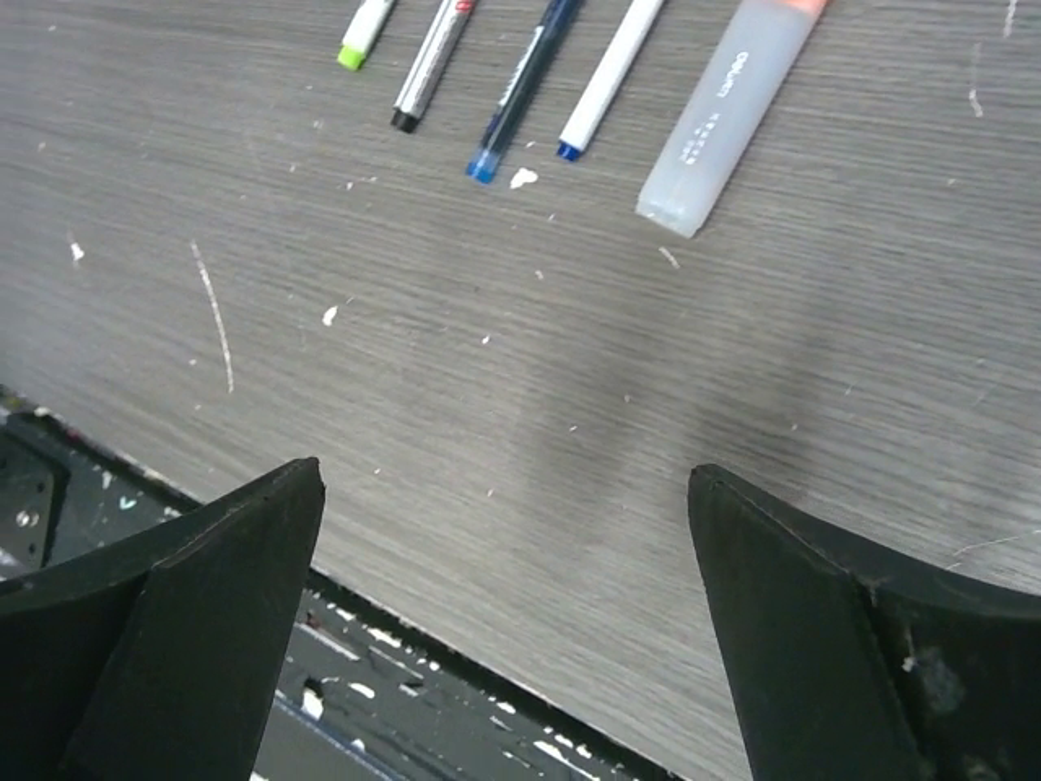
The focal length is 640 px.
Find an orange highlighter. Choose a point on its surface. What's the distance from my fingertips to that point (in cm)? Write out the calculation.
Where the fingertips would meet: pixel (502, 474), depth ≈ 14.9 cm
Orange highlighter: pixel (768, 31), depth ≈ 19.2 cm
Forward = object depth - fingertip depth = 19.2 - 14.9 = 4.3 cm
Right of the fingertips ≈ 8.0 cm
Down from the fingertips ≈ -12.9 cm
Straight-line distance = sqrt(forward^2 + right^2 + down^2) = sqrt(4.3^2 + 8.0^2 + (-12.9)^2) = 15.8 cm
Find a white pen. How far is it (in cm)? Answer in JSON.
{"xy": [635, 28], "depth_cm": 21.4}
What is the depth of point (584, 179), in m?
0.232
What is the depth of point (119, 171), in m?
0.342
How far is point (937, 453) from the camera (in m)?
0.191
